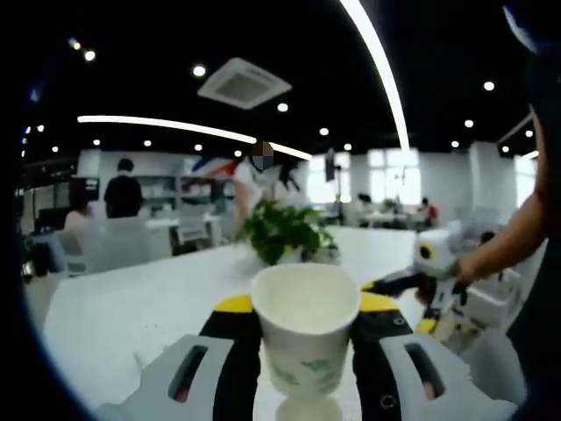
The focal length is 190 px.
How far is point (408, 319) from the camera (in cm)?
38.6
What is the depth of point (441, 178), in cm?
403.3
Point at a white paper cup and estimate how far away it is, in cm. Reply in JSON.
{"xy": [307, 303], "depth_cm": 9.8}
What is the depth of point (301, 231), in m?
0.703
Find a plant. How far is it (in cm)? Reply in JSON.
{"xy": [275, 230], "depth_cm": 66.8}
